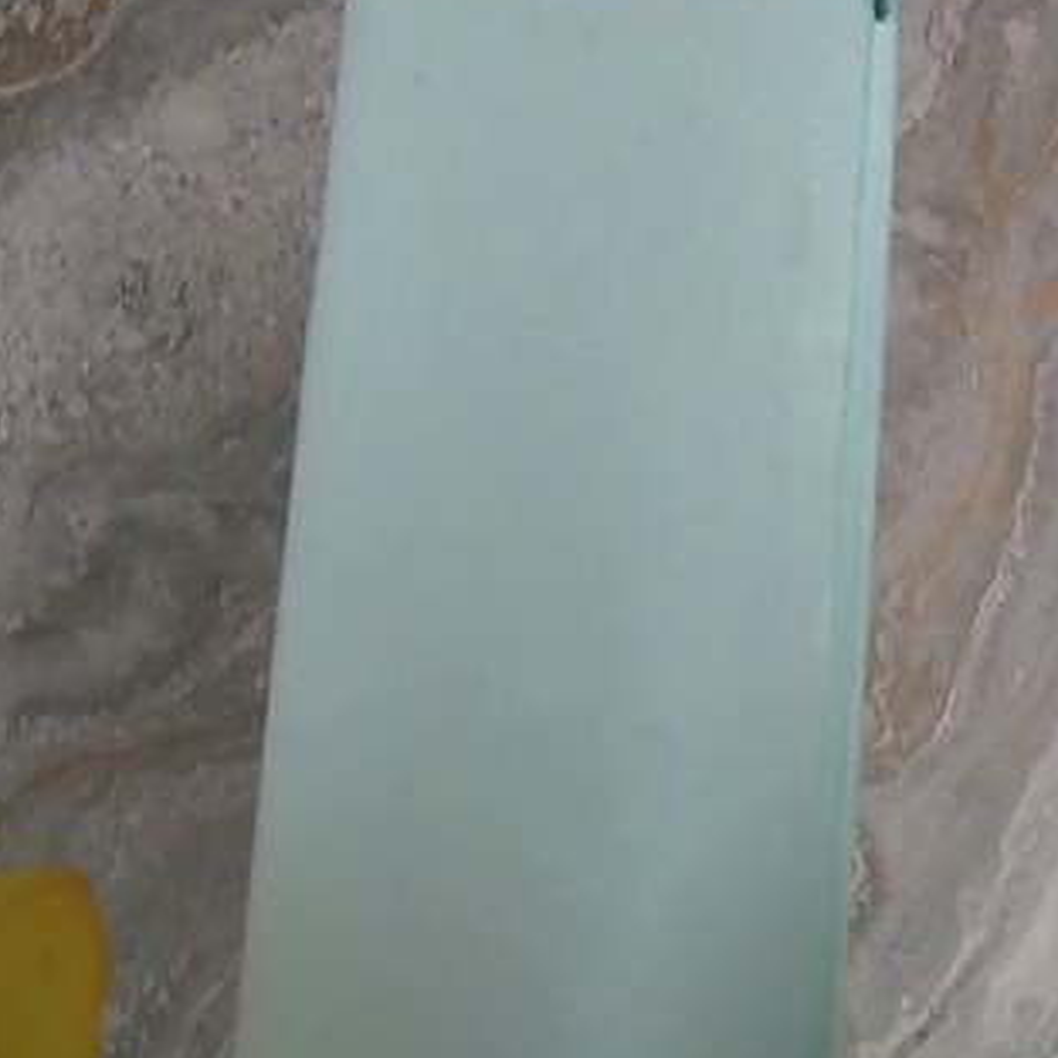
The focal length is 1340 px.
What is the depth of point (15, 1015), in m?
0.082
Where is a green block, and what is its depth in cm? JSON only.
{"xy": [551, 910], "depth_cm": 9.0}
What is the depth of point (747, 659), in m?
0.092
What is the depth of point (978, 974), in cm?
18.9
